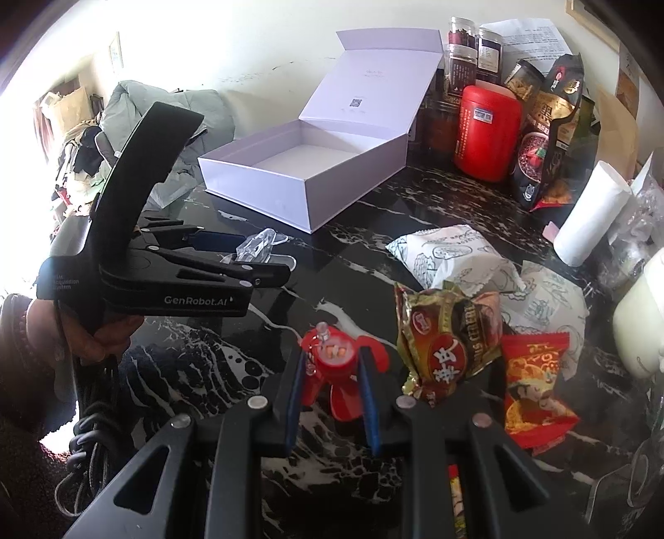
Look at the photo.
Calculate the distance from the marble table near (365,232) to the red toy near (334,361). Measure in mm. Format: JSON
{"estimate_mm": 173}

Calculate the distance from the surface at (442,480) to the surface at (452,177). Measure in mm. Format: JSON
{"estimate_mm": 408}

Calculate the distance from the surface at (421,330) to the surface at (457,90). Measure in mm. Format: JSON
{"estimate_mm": 435}

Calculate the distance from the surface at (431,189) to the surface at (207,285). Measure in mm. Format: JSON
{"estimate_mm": 312}

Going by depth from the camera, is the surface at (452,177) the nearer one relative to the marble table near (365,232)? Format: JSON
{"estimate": false}

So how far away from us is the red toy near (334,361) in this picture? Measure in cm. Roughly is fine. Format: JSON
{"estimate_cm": 11}

